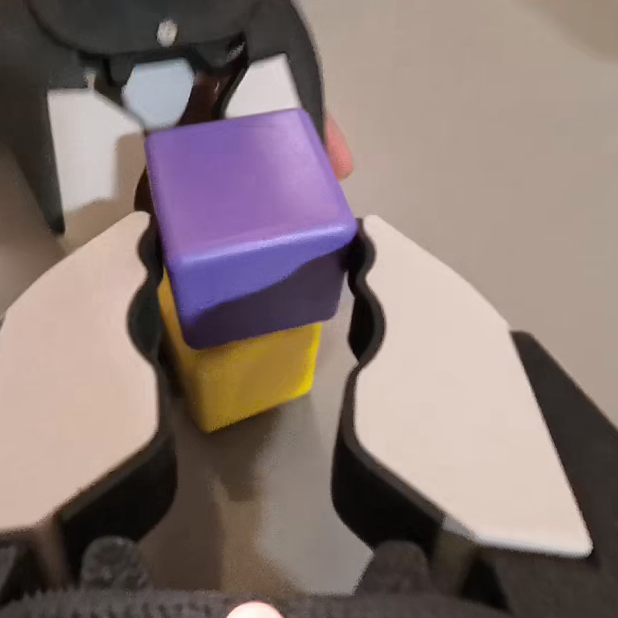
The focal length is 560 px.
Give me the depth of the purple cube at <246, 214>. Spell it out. Twelve centimetres.
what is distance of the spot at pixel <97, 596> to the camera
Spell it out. Five centimetres.
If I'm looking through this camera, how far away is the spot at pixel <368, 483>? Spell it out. Eight centimetres.
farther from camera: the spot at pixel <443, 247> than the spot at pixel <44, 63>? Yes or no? Yes.
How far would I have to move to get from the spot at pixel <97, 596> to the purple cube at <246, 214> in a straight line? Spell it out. Eight centimetres.
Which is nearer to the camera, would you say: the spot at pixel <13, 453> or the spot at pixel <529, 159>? The spot at pixel <13, 453>.
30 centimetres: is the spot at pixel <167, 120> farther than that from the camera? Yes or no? No.
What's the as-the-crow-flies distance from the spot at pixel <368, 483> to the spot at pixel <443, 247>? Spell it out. Eighteen centimetres.
